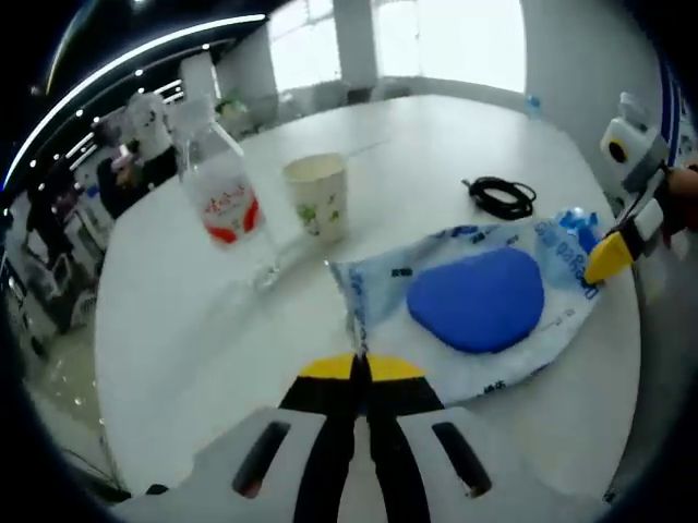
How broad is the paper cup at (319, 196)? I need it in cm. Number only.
5.0
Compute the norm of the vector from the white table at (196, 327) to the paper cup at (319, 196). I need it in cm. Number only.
17.2
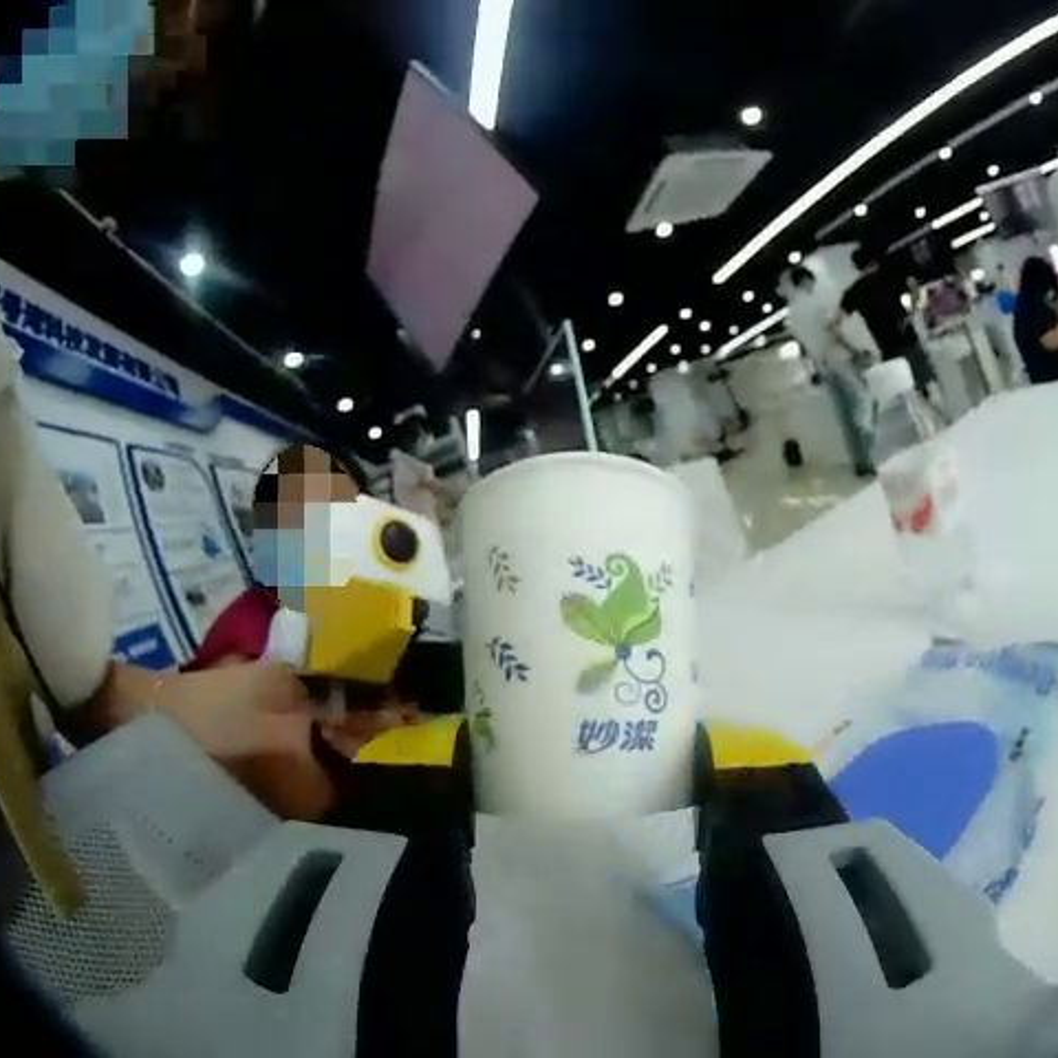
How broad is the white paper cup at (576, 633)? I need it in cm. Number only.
5.2
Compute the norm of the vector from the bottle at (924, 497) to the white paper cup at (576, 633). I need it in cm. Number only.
26.7
